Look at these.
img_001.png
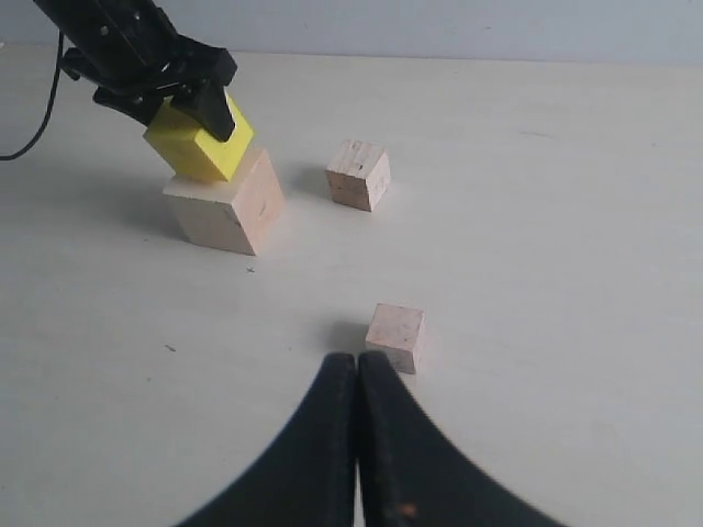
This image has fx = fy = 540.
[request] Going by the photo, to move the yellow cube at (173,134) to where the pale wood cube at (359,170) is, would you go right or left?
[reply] right
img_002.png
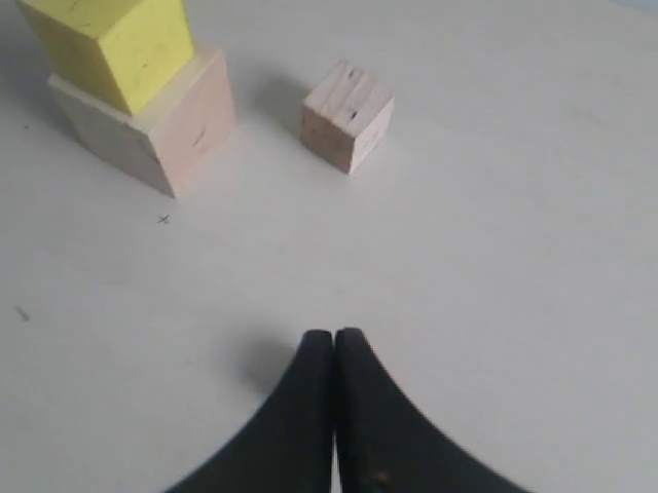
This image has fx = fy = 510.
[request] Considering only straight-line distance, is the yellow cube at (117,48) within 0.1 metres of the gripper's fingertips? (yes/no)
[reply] no
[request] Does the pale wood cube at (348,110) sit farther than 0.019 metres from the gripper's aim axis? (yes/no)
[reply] yes
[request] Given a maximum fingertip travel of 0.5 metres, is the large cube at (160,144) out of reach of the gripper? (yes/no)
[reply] no
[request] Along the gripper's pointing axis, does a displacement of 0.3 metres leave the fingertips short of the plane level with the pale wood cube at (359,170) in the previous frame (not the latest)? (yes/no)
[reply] yes
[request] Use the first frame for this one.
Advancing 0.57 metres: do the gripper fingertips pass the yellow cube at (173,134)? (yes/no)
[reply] yes
